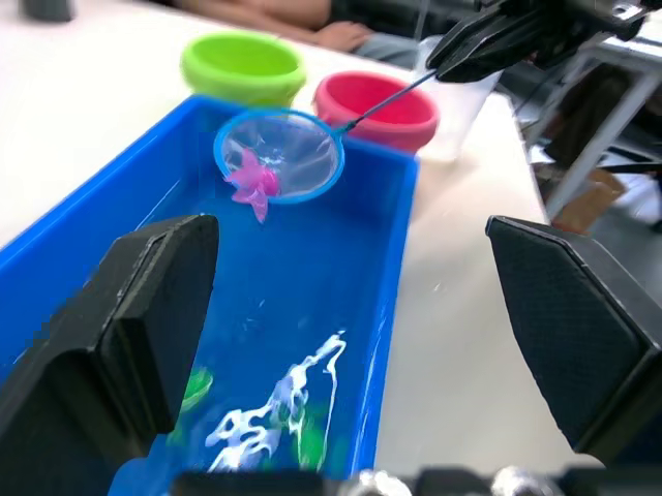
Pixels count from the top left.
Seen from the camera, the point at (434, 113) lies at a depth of 14.9 in.
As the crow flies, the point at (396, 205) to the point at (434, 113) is 5.3 in.
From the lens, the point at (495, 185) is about 19.3 in away.
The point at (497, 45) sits 8.9 in from the camera.
